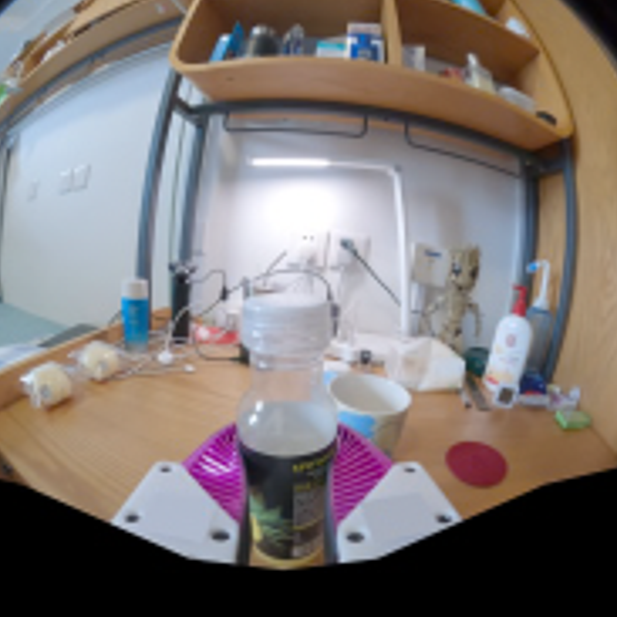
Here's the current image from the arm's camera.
Query: How far off is the blue can at [136, 315] from the red lid at [480, 460]?
1. 1550 millimeters 2. 323 millimeters 3. 919 millimeters 4. 545 millimeters
Result: 4
Query: How far is the red lid at [480, 460] from me, looking through this camera?
1. 504 millimeters 2. 1774 millimeters 3. 945 millimeters 4. 268 millimeters
Result: 4
Query: Between the wooden desk at [143, 426] and the blue can at [136, 315], which is at greater depth?
1. the blue can 2. the wooden desk
Result: 1
Query: From the camera, how far is the red cap at [520, 298]?
1. 418 millimeters 2. 198 millimeters 3. 93 millimeters
Result: 1
Query: what is distance between point [224, 413] and the red cap at [520, 298]
1. 509 millimeters 2. 921 millimeters
Result: 1
Query: Find the distance between point [75, 170] and the camera.
1. 332 millimeters 2. 676 millimeters
Result: 2
Query: Does point [75, 281] lie farther from the camera than point [251, 423]?
1. No 2. Yes
Result: 2
Query: Give me the depth of point [409, 217].
1. 135 millimeters 2. 226 millimeters 3. 631 millimeters 4. 378 millimeters
Result: 3
